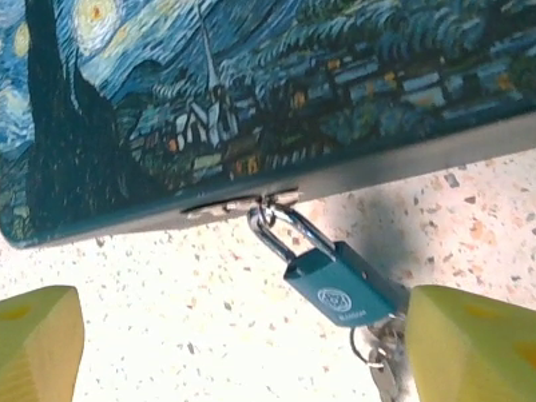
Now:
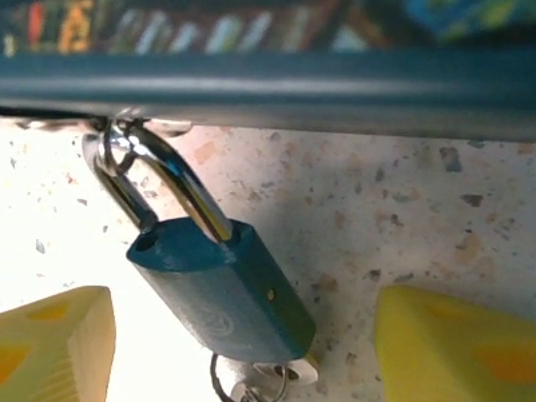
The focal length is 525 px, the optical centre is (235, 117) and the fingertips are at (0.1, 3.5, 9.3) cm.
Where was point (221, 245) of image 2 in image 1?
[330, 255]
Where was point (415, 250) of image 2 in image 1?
[448, 239]
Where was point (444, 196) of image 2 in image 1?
[455, 203]
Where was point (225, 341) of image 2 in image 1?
[350, 314]
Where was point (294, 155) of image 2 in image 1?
[365, 203]
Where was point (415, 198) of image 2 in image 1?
[439, 208]
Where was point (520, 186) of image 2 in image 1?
[494, 184]
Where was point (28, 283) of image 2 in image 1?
[225, 333]
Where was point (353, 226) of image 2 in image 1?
[410, 235]
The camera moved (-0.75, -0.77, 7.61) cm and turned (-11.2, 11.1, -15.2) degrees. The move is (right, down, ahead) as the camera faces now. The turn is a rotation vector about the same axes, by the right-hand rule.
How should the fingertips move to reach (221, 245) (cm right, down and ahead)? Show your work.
Same point in image 1: (330, 255)
Lens distortion: small
With the camera's turn undone = (330, 255) rotated by (11.2, -11.1, 15.2) degrees = (202, 155)
Shift in y = 155 - 245 = -90 px
Pixels from centre = 155 - 117 = 38 px
Depth = (focal length * move down - pixels from centre * move ahead) / shift = (525 * (-0.77) - 38 * 7.61) / (-90) = (-404.25 - 289.18) / (-90) = -693.43 / (-90) = 7.7 cm
Right of the camera = (x - centre x) * depth / focal length = (221 - 235) * 7.7 / 525 = -0.2 cm
Down from the camera = (y - centre y) * depth / focal length = (245 - 117) * 7.7 / 525 = 1.9 cm
Offset = (right, down, depth) - fingertips = (-0.2, 1.9, 7.7) - (0.1, 3.5, 9.3) = (-0.3, -1.6, -1.6) cm
Is that point where the fingertips would close? no
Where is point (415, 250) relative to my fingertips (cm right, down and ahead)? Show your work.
Same point in image 1: (448, 239)
Lens distortion: small
With the camera's turn undone = (448, 239) rotated by (11.2, -11.1, 15.2) degrees = (310, 166)
Shift in x = 310 - 415 = -105 px
Pixels from centre = 310 - 235 = 75 px
Depth = (focal length * move right - pixels from centre * move ahead) / shift = (525 * (-0.75) - 75 * 7.61) / (-105) = (-393.75 - 570.75) / (-105) = -964.5 / (-105) = 9.2 cm
Right of the camera = (x - centre x) * depth / focal length = (415 - 235) * 9.2 / 525 = 3.2 cm
Down from the camera = (y - centre y) * depth / focal length = (250 - 117) * 9.2 / 525 = 2.3 cm
Offset = (right, down, depth) - fingertips = (3.2, 2.3, 9.2) - (0.1, 3.5, 9.3) = (3.1, -1.2, -0.1) cm
Is that point where the fingertips would close? maybe
